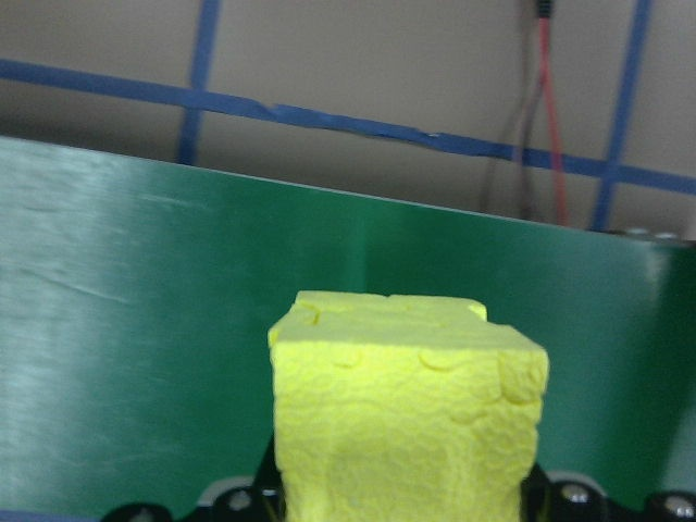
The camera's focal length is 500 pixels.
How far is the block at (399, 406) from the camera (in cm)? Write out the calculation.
True size ≈ 6.1 cm
Opposite edges: (274, 406), (542, 406)
Apparent size = 542 - 274 = 268 px
Distance from the camera = focal length * true size / apparent size = 500 * 6.1 / 268 = 11.4 cm
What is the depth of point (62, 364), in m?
0.205
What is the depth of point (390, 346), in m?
0.115
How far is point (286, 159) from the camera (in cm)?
27.1
